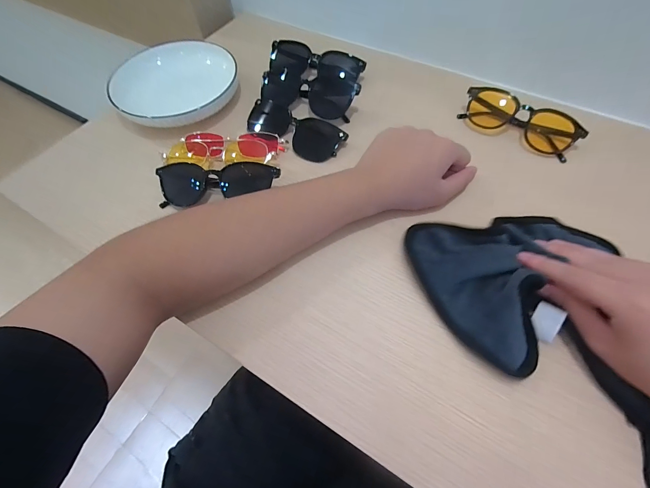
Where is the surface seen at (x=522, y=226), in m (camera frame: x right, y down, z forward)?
(0.201, -0.017, 0.305)

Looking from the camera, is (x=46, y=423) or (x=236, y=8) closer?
(x=46, y=423)

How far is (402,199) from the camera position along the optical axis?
0.302 metres

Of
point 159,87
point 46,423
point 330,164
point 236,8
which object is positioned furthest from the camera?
point 236,8

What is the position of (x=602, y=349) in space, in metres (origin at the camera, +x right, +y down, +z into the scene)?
(0.219, 0.083, 0.236)

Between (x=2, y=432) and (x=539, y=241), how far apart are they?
0.438m

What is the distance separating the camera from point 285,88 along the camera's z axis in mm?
443

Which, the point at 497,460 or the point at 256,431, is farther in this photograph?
the point at 256,431

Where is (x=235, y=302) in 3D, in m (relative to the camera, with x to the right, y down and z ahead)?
(-0.087, 0.056, 0.292)

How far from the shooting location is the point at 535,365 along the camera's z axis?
0.247 m

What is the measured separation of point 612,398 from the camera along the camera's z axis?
238 millimetres

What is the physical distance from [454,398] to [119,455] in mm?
1105

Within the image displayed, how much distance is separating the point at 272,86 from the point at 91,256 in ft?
1.064

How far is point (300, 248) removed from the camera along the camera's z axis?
303 millimetres

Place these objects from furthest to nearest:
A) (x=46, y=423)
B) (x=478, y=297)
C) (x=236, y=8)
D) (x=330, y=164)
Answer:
(x=236, y=8) > (x=330, y=164) > (x=478, y=297) > (x=46, y=423)

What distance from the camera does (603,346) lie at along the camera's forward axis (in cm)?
23.5

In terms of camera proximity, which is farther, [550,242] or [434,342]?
[550,242]

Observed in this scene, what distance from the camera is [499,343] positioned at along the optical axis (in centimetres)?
24.8

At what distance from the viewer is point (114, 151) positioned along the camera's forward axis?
47.8 cm

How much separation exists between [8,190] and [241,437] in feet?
1.430

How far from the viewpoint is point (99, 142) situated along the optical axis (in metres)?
0.448

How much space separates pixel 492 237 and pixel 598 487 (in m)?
0.200

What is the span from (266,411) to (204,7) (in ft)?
2.253
